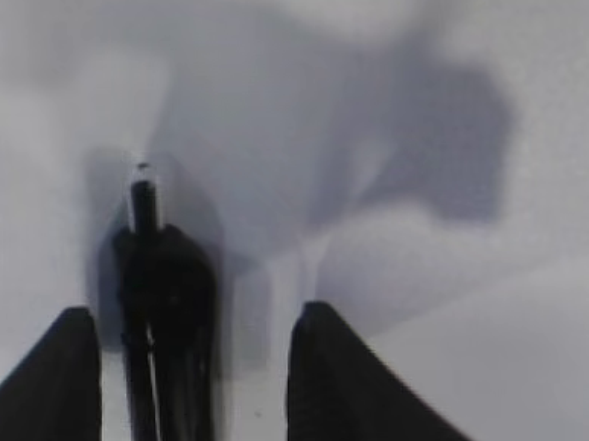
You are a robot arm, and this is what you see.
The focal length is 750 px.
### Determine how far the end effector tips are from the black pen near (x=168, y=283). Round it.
Looks like 1cm.

